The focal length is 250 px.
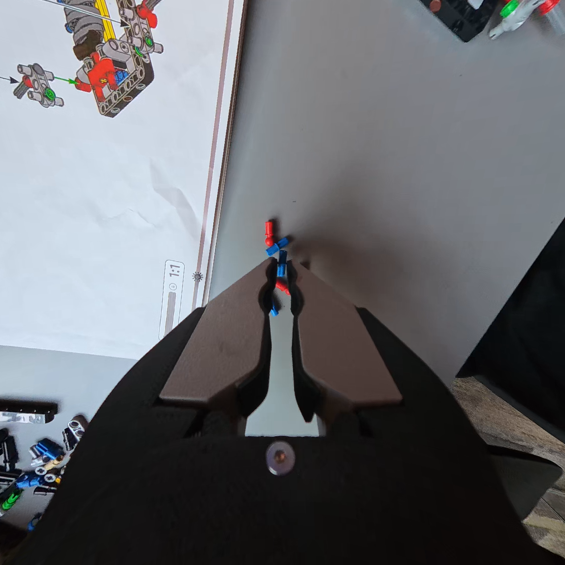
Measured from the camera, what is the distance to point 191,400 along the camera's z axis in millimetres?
64

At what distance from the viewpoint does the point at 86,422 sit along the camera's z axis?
0.176 meters

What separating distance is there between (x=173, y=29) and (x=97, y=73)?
4.2cm

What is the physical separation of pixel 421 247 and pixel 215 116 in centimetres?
15.1

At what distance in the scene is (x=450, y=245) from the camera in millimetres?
174

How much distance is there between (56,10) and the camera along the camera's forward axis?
111 millimetres

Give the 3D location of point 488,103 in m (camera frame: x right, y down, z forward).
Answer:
(0.125, -0.109, 0.151)

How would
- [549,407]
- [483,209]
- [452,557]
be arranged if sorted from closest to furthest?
1. [452,557]
2. [483,209]
3. [549,407]

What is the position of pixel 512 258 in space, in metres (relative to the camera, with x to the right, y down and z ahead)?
(0.170, -0.017, 0.183)

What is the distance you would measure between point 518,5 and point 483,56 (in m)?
0.022

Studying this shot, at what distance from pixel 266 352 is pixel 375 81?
16.0 cm

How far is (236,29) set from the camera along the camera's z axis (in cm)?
11.7

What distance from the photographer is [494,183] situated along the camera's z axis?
0.543ft

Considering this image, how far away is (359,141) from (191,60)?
0.318ft

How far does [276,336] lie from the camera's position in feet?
0.582

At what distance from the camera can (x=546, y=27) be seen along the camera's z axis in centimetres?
14.4

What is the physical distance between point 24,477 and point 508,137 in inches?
15.87

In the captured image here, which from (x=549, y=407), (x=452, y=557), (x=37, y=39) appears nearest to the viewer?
(x=452, y=557)

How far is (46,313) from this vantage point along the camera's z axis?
0.497 feet

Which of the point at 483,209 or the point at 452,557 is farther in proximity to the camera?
the point at 483,209

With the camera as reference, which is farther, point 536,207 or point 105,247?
point 536,207

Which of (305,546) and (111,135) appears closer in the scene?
(305,546)

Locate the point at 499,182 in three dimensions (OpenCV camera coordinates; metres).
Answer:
(0.145, -0.066, 0.166)
